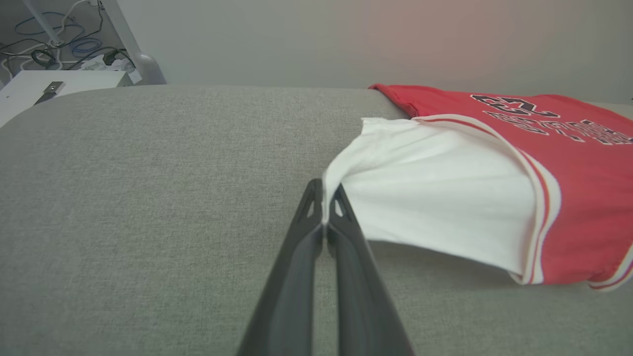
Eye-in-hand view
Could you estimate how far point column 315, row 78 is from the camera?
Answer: Estimated at 19.8 inches.
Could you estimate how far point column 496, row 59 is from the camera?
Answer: Estimated at 18.0 inches.
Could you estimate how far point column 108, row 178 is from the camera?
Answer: Estimated at 7.4 inches.
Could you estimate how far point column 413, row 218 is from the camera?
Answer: Estimated at 5.0 inches.
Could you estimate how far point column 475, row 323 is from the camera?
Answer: Estimated at 5.9 inches.
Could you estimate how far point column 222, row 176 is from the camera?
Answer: Estimated at 7.7 inches.
